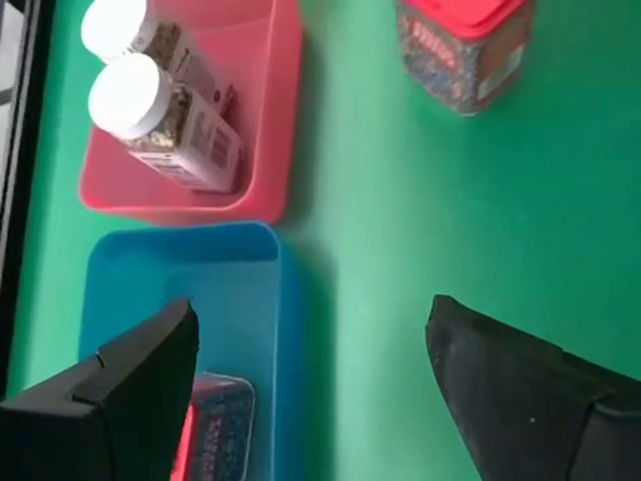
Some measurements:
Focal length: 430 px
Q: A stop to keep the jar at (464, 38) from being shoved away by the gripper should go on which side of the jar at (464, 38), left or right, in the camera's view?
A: Right.
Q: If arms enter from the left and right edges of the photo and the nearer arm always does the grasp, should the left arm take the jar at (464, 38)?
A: No.
